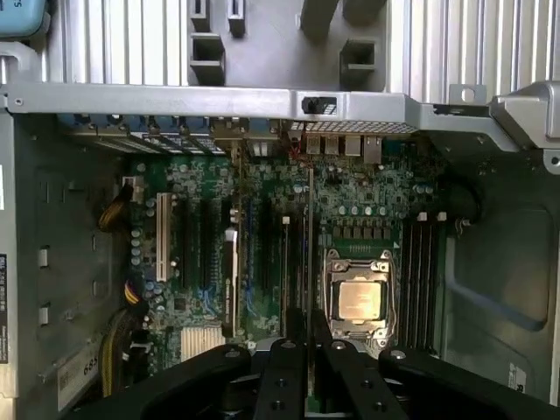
Operator: Need depth of pixel (98,90) from the camera.
Robot: 18.9 cm
Operator: Is pixel (57,178) nearer to the camera than pixel (262,33), or the other way round?
Robot: pixel (57,178)
Operator: Any idea how far pixel (120,268) is from pixel (98,90)?
Robot: 19.8 cm
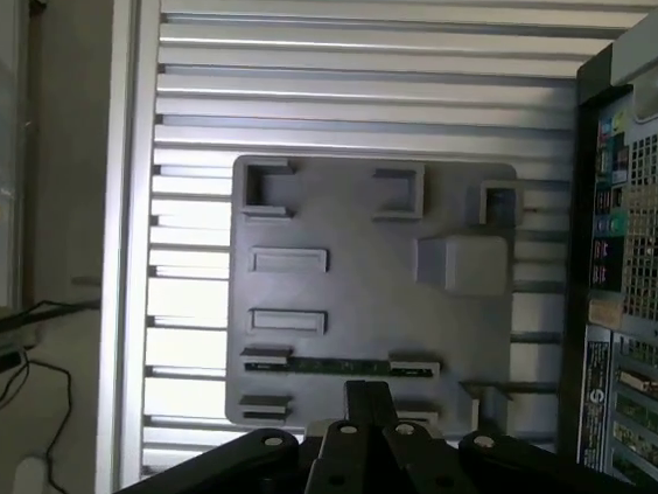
Operator: Need depth of pixel (292,429) from the camera.
Robot: 35.2 cm
Operator: Is pixel (159,259) nearer to the camera than pixel (630,112), or the other way round?
Robot: pixel (630,112)
Operator: Any idea how far pixel (159,259) is from pixel (547,355)?
Robot: 31.4 cm
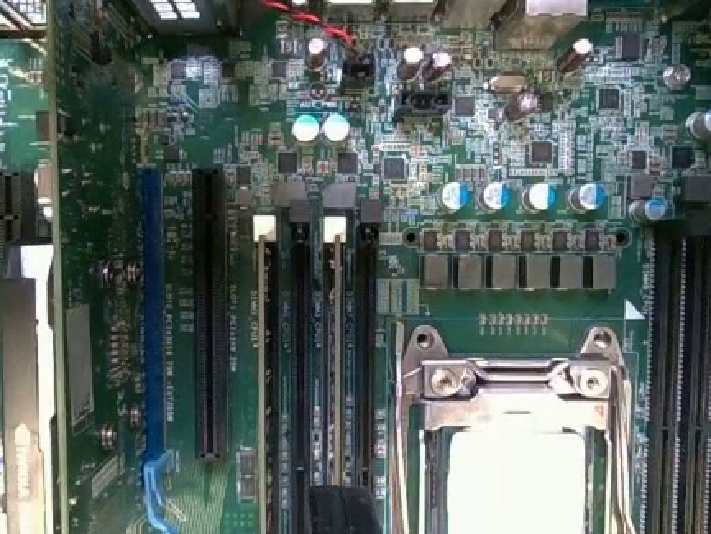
Operator: Need depth of pixel (619,378) from the camera.
Robot: 20.9 cm
Operator: Any idea how far pixel (160,531) is from pixel (619,378)?
Robot: 15.5 cm
